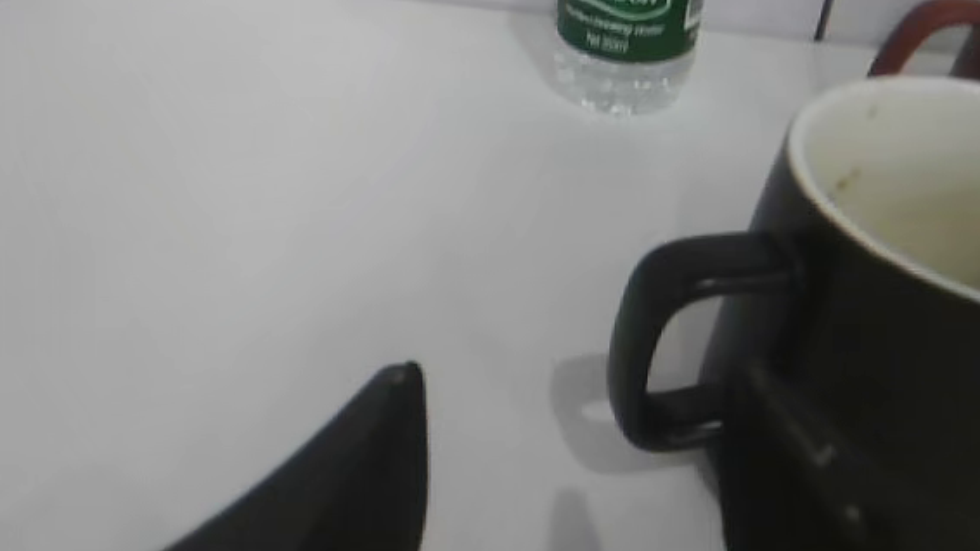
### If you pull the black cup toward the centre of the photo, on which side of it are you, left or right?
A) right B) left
B)

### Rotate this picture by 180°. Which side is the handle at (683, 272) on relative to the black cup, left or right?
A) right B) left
A)

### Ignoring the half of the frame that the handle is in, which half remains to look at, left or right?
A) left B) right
A)

